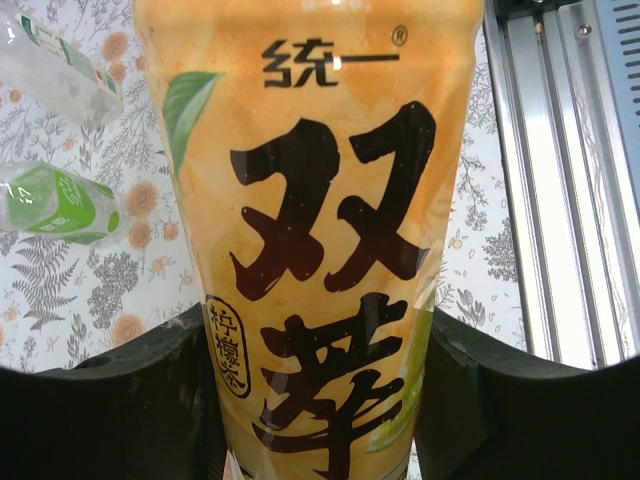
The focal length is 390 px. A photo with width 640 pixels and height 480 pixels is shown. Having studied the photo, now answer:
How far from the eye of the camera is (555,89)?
33.9cm

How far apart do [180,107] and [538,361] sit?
0.079 metres

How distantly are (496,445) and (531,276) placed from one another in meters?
0.289

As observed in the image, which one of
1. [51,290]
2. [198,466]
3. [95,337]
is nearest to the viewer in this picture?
[198,466]

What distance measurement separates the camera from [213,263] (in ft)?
0.229

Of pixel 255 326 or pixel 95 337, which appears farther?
pixel 95 337

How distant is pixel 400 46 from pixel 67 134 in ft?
1.813

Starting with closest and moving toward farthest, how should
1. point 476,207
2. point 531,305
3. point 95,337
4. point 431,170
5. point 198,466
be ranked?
point 431,170 → point 198,466 → point 531,305 → point 476,207 → point 95,337

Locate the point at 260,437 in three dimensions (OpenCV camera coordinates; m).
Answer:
(-0.013, 0.045, 0.089)

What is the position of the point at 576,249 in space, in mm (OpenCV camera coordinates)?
(209, 7, 312)

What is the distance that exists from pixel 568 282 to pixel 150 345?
32.7cm

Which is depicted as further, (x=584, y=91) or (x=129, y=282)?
(x=129, y=282)

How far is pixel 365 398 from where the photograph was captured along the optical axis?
83 millimetres

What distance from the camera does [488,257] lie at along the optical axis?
32.8 centimetres

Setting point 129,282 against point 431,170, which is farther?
point 129,282

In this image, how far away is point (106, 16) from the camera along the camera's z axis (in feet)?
1.660

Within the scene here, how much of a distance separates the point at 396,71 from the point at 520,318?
317 mm

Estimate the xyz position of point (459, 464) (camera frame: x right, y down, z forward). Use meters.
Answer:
(0.031, 0.048, 0.083)

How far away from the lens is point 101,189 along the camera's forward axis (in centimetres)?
39.8

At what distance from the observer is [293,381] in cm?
7.7

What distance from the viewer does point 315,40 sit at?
1.88 inches

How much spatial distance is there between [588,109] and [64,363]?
570 mm

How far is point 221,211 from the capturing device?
0.206 feet
